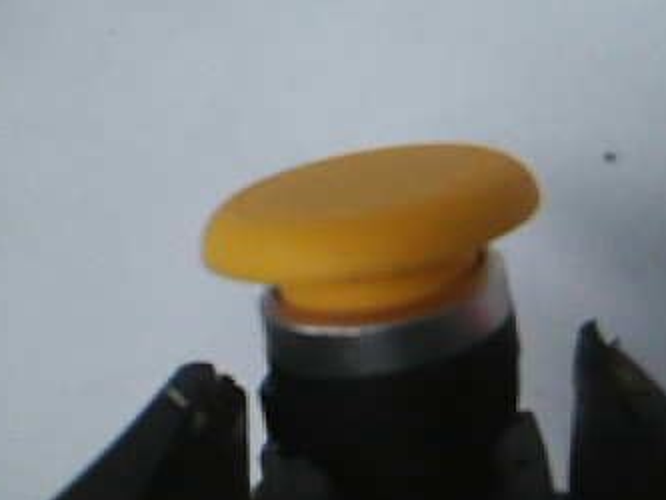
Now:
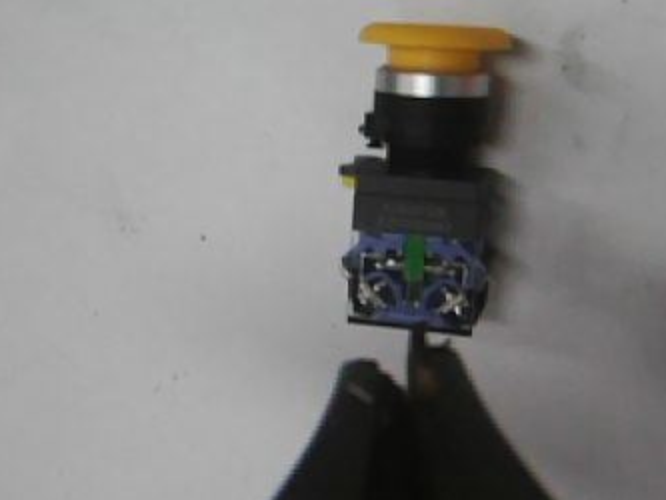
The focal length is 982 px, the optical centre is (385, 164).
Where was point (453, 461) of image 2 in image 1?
on the gripper
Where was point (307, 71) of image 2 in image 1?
[555, 72]
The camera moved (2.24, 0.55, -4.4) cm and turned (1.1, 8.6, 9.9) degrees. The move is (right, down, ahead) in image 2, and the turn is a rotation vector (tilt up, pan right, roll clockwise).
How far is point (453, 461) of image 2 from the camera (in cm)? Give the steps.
Match in image 1: it moves with the camera, so can't triangulate
Estimated depth ≈ 8.8 cm
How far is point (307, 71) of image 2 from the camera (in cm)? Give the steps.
Match in image 1: (555, 72)
Lens distortion: small
With the camera's turn undone = (555, 72) rotated by (-1.1, -8.6, -9.9) degrees = (390, 77)
Parallax in x = 390 - 307 = 83 px
Pixels from centre = 390 - 385 = 5 px
Depth = (focal length * move right - pixels from centre * move ahead) / parallax = (982 * 2.24 - 5 * (-4.4)) / 83 = (2199.68 - (-22)) / 83 = 2221.68 / 83 = 26.8 cm
